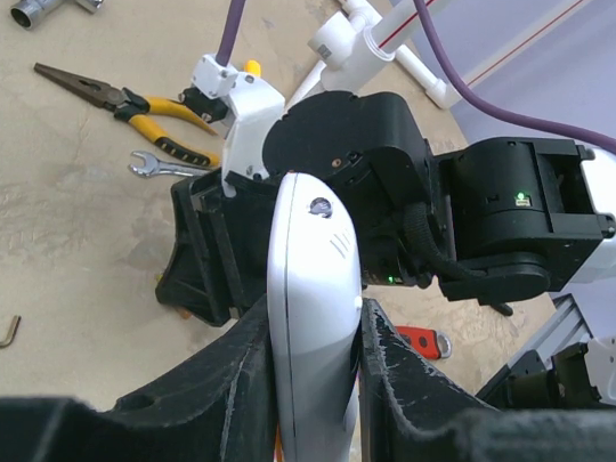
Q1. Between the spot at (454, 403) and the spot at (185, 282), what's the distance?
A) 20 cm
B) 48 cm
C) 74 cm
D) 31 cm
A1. D

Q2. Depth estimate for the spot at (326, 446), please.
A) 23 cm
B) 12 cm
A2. B

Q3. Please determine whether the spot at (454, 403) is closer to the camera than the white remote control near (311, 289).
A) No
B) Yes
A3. B

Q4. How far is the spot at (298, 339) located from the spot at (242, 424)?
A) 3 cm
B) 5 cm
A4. A

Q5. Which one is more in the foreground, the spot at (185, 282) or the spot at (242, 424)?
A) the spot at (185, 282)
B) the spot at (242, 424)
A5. B

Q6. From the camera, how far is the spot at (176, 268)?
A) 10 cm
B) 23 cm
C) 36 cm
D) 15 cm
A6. C

